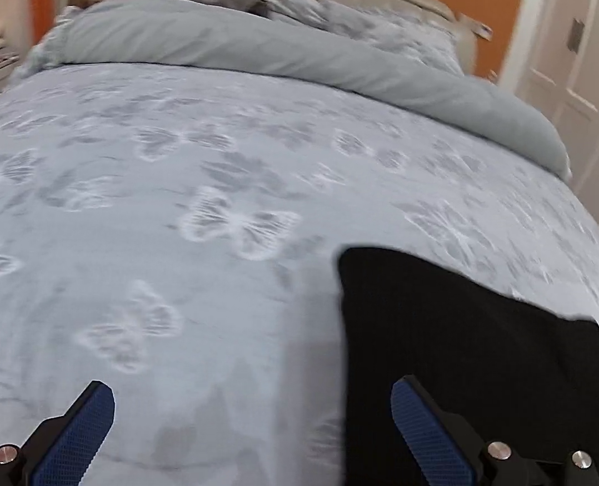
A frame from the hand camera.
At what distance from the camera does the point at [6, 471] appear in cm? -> Roughly 4.1 cm from the viewpoint.
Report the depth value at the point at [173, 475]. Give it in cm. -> 14.9 cm from the camera.
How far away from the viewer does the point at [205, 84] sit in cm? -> That's 68.0 cm.
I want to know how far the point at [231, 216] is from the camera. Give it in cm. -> I'd say 33.3 cm.
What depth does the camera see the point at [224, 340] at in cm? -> I'd say 22.7 cm.
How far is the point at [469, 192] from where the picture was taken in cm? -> Around 52.7 cm.
